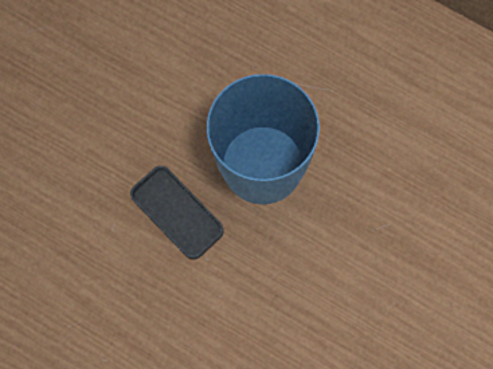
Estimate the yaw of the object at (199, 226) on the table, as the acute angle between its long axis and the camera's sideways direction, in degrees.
47
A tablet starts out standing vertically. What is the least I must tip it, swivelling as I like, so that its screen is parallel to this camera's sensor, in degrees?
74
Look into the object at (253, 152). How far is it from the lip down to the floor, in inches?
4
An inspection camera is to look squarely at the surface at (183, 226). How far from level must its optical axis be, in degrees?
90
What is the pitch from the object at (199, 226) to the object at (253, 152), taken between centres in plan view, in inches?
3
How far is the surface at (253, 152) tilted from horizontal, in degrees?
0
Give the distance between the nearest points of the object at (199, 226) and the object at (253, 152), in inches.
1
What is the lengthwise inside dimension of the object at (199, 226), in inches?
3
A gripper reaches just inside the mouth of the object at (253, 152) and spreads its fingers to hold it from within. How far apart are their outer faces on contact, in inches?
3
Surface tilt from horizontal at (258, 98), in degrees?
86
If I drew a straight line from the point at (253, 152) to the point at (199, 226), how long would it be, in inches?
3
